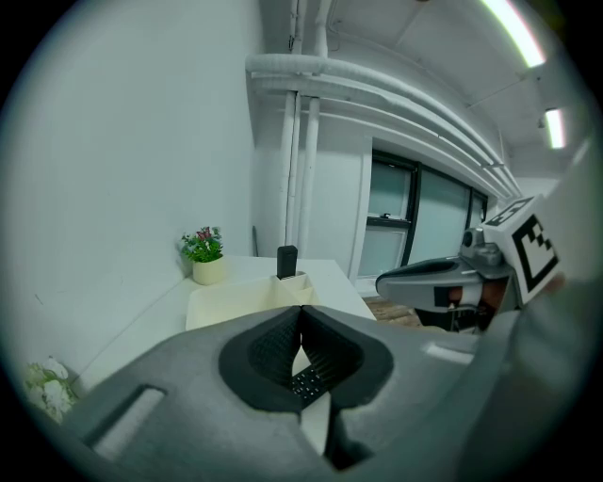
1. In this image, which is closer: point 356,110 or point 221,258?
Pretty sure it's point 221,258.
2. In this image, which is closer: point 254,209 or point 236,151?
Pretty sure it's point 236,151.
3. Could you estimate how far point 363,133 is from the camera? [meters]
Point 363,133 sits about 1.161 m away.
